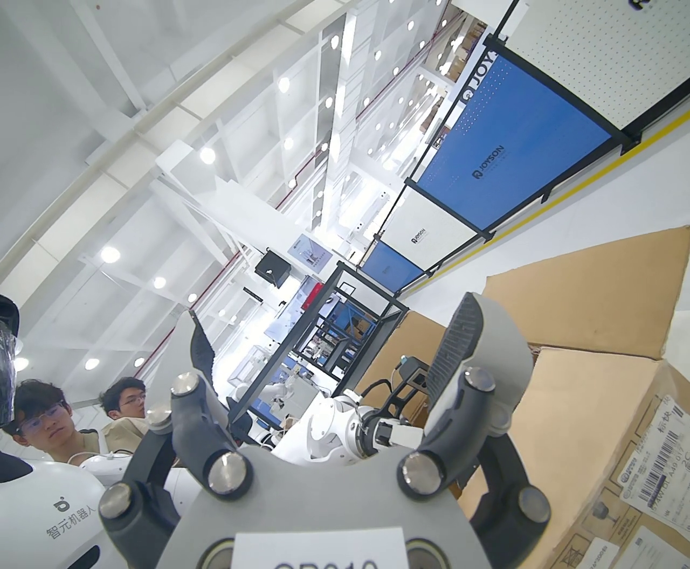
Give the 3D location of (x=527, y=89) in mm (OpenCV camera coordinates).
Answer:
(1307, -1359, 1629)

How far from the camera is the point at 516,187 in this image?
2.28 m

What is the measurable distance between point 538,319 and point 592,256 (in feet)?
0.30

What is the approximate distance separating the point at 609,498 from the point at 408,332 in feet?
1.29

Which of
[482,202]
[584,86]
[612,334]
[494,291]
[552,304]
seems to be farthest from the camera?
[482,202]

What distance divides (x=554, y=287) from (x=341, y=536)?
0.37 m

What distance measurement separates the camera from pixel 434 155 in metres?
2.49

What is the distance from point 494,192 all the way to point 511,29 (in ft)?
4.25

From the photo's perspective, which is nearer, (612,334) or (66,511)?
(612,334)

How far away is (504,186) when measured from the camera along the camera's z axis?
7.657ft

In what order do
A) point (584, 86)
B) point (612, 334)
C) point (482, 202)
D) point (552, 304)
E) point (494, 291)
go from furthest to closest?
point (482, 202), point (584, 86), point (494, 291), point (552, 304), point (612, 334)

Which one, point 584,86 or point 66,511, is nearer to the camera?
point 66,511

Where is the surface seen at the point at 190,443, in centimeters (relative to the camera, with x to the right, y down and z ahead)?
(-4.0, 4.3, 7.1)

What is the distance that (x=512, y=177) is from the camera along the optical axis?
87.05 inches

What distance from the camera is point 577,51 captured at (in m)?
1.32

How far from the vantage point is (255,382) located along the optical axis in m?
1.00

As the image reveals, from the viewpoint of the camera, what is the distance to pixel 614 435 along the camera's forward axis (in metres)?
0.19

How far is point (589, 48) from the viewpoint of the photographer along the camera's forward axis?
1.27 m

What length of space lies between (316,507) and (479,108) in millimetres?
2609

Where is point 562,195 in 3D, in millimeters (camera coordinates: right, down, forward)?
(1798, -732, 1953)

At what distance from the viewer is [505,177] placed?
7.370 ft

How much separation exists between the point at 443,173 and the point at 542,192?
885 millimetres

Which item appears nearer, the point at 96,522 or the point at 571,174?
the point at 96,522
